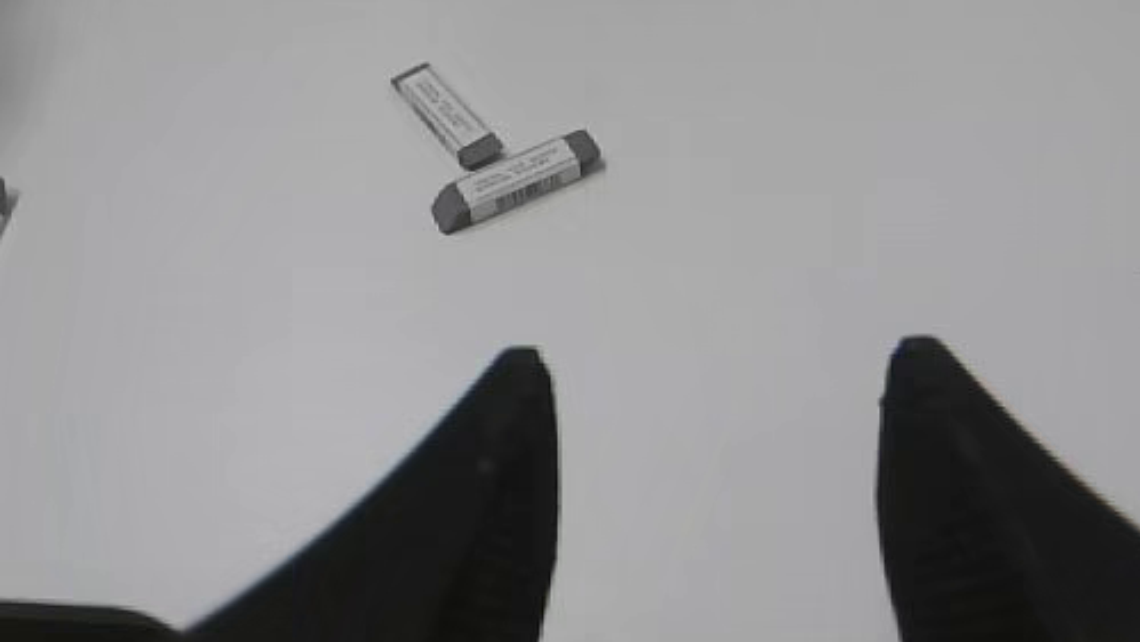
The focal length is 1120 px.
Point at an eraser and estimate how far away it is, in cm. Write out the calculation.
Pixel: (540, 172)
Endpoints: (435, 216), (597, 146)
Apparent size = √((597 - 435)² + (216 - 146)²) = 176 px
Real size ≈ 6.4 cm
Depth = focal length × real size / apparent size = 1120 × 6.4 / 176 = 40.7 cm
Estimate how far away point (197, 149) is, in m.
0.430
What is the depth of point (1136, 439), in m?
0.367
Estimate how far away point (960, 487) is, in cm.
8.9
